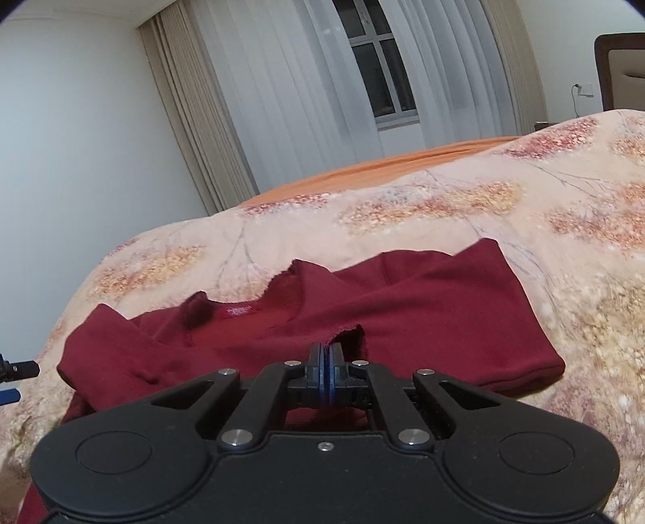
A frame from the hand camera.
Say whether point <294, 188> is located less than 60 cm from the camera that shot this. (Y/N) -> N.
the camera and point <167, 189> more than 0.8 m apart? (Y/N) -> Y.
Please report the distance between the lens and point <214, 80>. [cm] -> 202
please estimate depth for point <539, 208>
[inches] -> 12
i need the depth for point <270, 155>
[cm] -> 236
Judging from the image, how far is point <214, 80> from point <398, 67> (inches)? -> 71
